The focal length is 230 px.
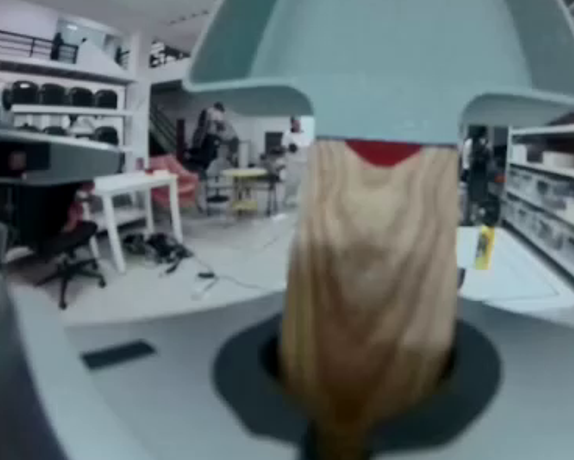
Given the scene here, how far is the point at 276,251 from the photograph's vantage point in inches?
104.40

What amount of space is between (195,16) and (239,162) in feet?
14.03

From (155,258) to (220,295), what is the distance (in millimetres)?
941

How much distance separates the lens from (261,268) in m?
2.34

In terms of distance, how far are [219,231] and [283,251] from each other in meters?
1.02

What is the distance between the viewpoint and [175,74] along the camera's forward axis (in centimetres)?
597.9

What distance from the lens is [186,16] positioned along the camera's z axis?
8.662 ft

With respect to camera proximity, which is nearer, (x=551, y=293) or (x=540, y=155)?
(x=551, y=293)

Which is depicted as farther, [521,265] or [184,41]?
[184,41]

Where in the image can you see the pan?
(389, 21)

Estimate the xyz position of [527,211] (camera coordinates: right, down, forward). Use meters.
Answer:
(2.734, -0.025, 1.819)

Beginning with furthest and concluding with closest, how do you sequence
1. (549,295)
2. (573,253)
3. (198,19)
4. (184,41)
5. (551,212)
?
1. (184,41)
2. (198,19)
3. (551,212)
4. (573,253)
5. (549,295)

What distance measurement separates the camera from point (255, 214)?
3.85m

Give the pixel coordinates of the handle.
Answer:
[370,272]

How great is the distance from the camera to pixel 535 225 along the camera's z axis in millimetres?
1697

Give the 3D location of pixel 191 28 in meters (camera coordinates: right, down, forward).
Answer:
(-1.773, -2.955, 2.912)

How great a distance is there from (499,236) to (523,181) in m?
2.30

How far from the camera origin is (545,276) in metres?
0.47

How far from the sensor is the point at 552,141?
1645mm
